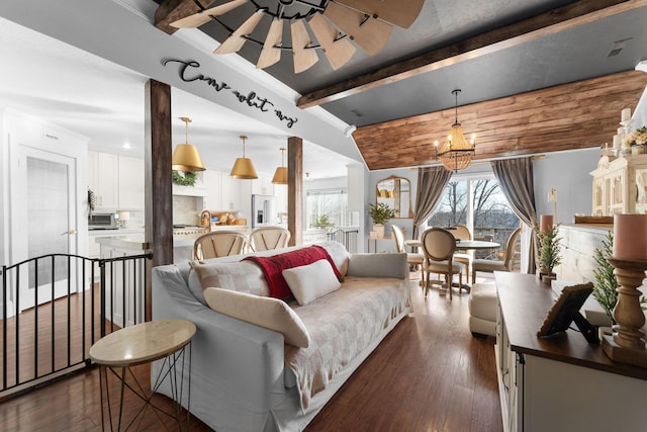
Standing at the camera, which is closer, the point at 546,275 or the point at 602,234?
the point at 602,234

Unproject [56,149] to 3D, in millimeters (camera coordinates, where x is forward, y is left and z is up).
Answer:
(3662, 3613, 901)

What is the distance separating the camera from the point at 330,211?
8.50 m

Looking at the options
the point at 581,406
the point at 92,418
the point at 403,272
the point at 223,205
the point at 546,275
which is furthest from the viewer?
the point at 223,205

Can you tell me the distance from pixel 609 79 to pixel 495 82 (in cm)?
127

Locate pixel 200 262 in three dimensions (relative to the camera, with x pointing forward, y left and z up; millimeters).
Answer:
(2014, 912, -345)

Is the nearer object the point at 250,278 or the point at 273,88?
the point at 250,278

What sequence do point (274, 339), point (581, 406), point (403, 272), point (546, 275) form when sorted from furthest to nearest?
1. point (403, 272)
2. point (546, 275)
3. point (274, 339)
4. point (581, 406)

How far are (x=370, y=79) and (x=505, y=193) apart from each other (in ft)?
11.4

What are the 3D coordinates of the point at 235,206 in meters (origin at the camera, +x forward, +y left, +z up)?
(7.23, 2.36, 0.24)

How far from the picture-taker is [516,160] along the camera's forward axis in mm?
4777

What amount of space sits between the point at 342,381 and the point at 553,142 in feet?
16.1

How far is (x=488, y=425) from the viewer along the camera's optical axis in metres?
1.54

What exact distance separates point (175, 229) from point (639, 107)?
761 cm

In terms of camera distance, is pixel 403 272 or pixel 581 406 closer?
pixel 581 406

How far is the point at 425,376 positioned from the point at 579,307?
127 centimetres

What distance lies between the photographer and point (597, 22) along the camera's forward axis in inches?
90.1

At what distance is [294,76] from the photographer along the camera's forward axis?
10.5 ft

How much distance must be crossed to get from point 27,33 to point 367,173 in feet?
17.6

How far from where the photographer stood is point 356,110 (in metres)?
4.38

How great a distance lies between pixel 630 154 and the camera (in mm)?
2322

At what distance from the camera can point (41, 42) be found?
5.79ft

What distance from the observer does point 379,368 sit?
2.12 metres
